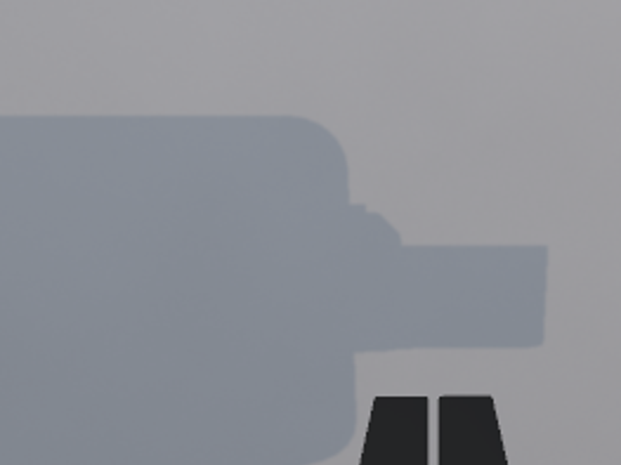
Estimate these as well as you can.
Find the real distance, not the image one, between point (291, 31) and point (338, 43). ~7 millimetres.
Please tell me the depth of point (291, 31) as seen from the camera. ~152 millimetres.
Next, the distance between point (267, 140) and point (131, 22). ~26 millimetres.
is point (338, 43) closer than 350 millimetres to the camera Yes.
what is distance of point (267, 140) to the camera ~159 millimetres.
